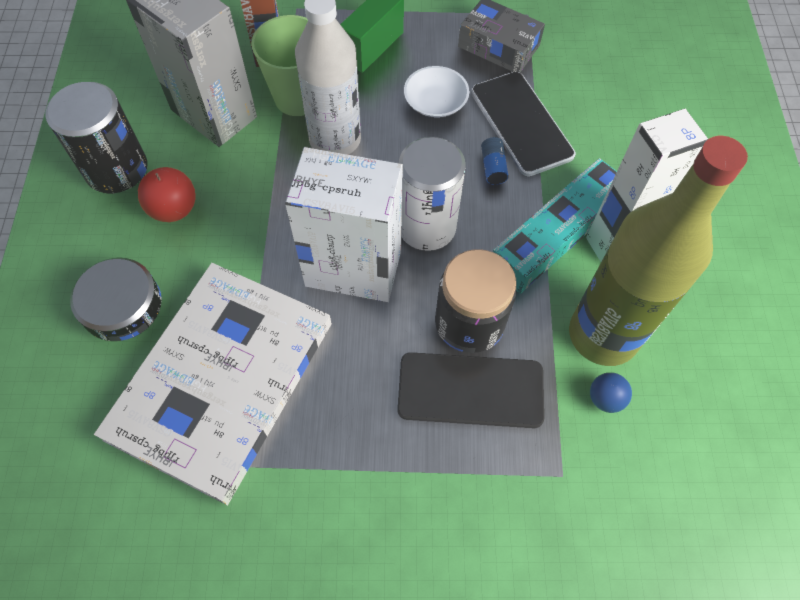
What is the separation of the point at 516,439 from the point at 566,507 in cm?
7.8

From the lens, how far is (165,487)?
0.67 meters

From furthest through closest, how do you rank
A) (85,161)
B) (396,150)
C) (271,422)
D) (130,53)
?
(130,53)
(396,150)
(85,161)
(271,422)

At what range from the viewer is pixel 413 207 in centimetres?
71.6

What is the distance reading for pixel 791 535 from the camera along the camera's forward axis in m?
0.66

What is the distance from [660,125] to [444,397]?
32.3 centimetres

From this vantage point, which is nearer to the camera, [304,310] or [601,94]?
[304,310]

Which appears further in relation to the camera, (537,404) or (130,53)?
(130,53)

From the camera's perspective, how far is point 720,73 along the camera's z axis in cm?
91.1

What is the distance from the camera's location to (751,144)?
0.86m

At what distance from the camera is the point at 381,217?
2.022 feet

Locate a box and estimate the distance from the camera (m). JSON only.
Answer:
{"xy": [197, 63], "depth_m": 0.736}

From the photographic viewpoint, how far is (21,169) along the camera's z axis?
5.505 feet

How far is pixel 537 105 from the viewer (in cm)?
87.3

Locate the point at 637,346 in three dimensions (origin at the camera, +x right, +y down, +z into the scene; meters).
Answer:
(0.233, 0.046, 0.690)

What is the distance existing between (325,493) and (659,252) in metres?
0.37

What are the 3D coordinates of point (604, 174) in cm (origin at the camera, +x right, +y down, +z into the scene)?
(22.9, -14.1, 78.9)

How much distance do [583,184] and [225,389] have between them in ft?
1.45
